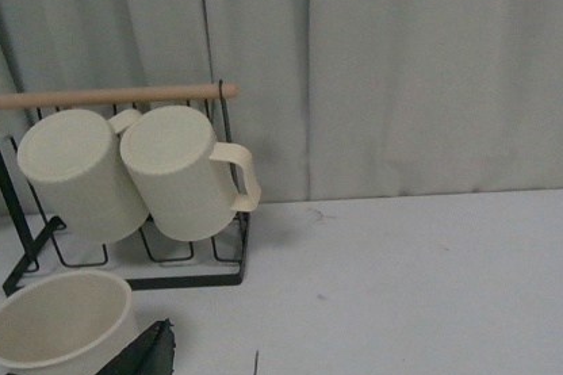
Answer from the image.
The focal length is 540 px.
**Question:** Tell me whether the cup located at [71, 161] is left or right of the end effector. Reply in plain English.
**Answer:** It's left for the cup located at [71, 161].

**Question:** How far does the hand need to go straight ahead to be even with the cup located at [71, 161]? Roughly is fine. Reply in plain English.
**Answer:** About 301 mm along the axis.

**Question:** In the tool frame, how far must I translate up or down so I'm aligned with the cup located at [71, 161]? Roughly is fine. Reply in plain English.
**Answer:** It's 112 mm down in the gripper's frame.

